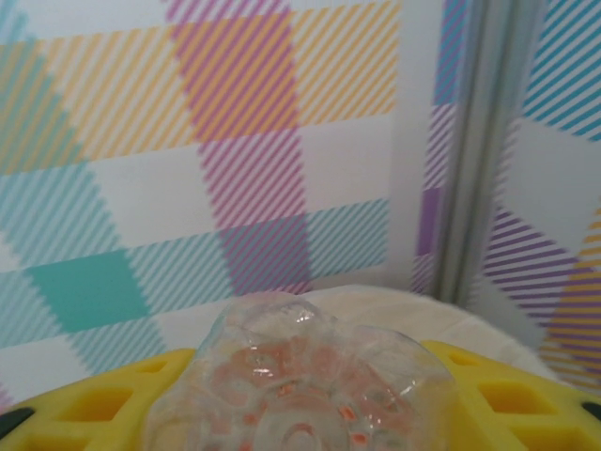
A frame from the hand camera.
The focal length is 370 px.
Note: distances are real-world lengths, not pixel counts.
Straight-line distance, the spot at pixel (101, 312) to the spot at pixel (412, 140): 13.9 in.
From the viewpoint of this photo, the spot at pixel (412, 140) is 13.8 in away.
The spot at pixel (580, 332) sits 11.8 in from the camera.
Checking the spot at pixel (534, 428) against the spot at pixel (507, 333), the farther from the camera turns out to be the spot at pixel (507, 333).
